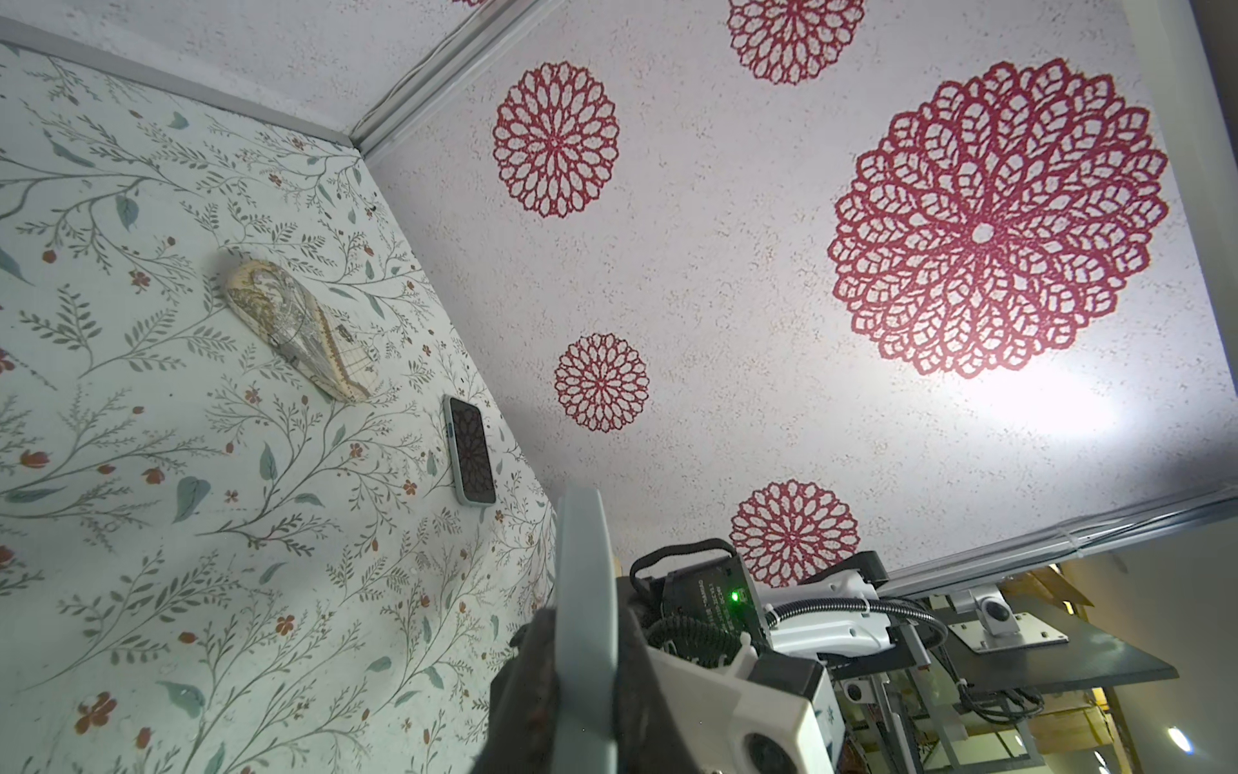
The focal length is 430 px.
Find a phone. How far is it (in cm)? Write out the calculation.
Position in the image: (466, 431)
Edge pixels: (459, 399), (478, 505)
Size in the image = √((478 − 459)² + (505 − 399)²) = 108 px
True size ≈ 14.1 cm
Distance from the camera = focal length × true size ÷ size in the image = 430 × 14.1 ÷ 108 = 56.1 cm
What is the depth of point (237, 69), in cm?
50.5
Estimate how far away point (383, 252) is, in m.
0.63
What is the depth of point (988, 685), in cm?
57.5
